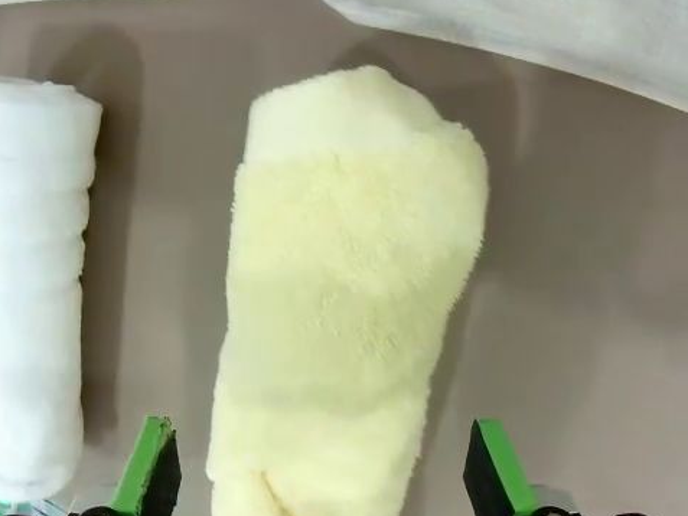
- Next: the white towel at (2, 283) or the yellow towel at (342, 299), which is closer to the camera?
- The yellow towel is closer.
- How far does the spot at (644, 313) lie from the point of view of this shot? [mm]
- 176 millimeters from the camera.
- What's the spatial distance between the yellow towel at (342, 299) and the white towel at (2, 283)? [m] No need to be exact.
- About 0.15 meters apart.
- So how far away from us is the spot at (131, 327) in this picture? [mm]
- About 238 millimeters.
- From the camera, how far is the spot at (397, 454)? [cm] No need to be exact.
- About 15 centimeters from the camera.
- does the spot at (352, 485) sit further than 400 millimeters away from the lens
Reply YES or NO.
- NO.
